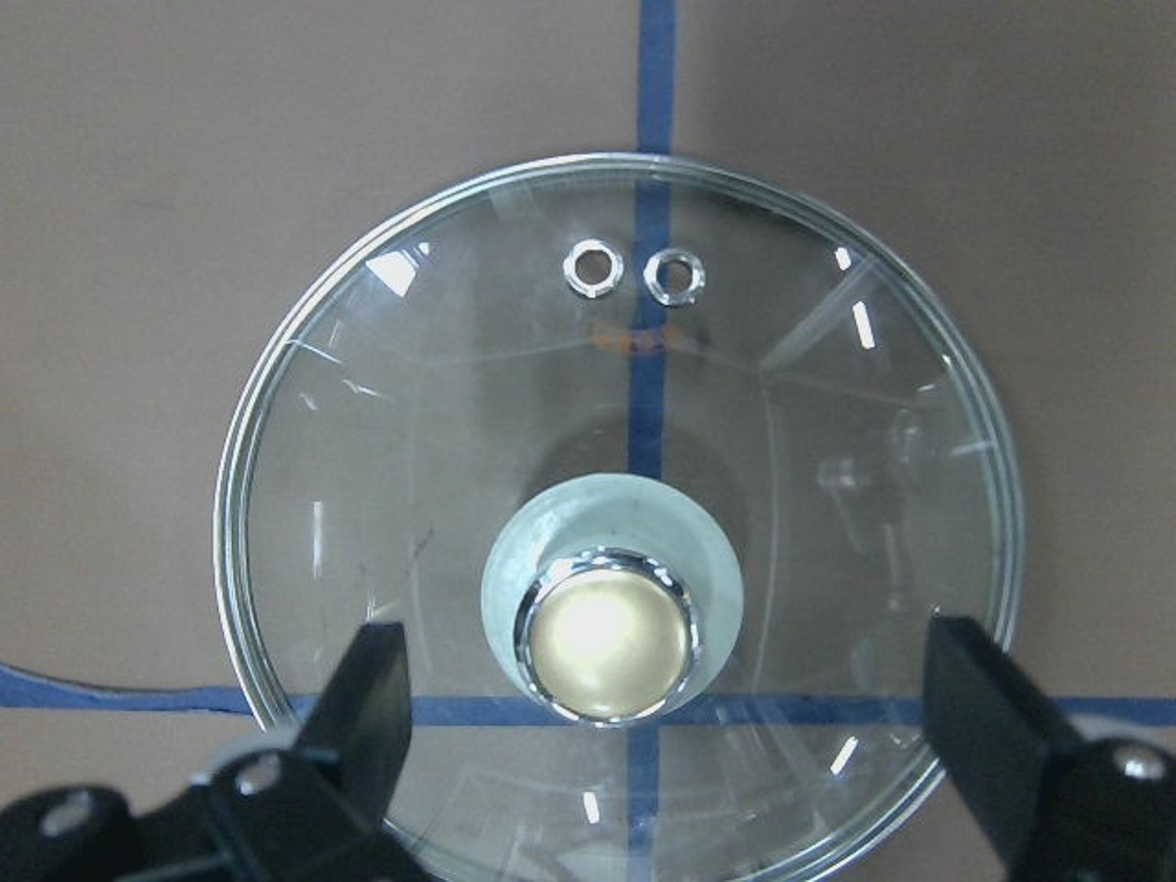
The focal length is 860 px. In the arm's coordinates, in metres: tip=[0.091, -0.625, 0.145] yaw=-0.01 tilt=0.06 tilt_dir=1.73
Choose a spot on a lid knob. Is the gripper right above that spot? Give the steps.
Lid knob: at (609, 631)
Spot straight below the gripper: (658, 584)
Offset right in the image ≈ -0.012 m
Offset up in the image ≈ -0.011 m
Image right, in the arm's axes = (cos(yaw), sin(yaw)) = (cos(-0.01), sin(-0.01)) = (1.000, -0.010)
Image up, in the arm's axes = (-sin(yaw), cos(yaw)) = (0.010, 1.000)
Move = offset right × image right + offset up × image up = -0.012 × (1.000, -0.010) + (-0.011) × (0.010, 1.000) = (-0.012, -0.011) m
Goal = tip + move = (0.091, -0.625) + (-0.012, -0.011) = (0.079, -0.636) m
Length of the move = √((-0.012)² + (-0.011)²) = 0.016 m
Lined up (within 0.02 m)? 0.016 < 0.02, so yes
